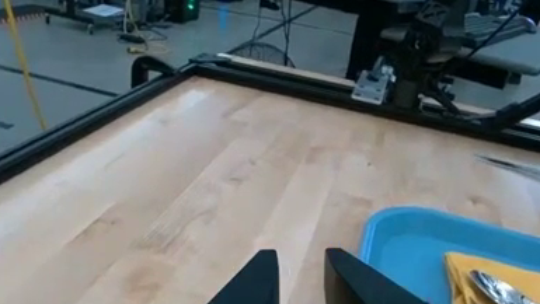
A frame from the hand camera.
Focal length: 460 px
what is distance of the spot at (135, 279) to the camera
13.9 in

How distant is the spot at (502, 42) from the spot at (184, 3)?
178.5 in

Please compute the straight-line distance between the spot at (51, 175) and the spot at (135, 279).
7.4 in

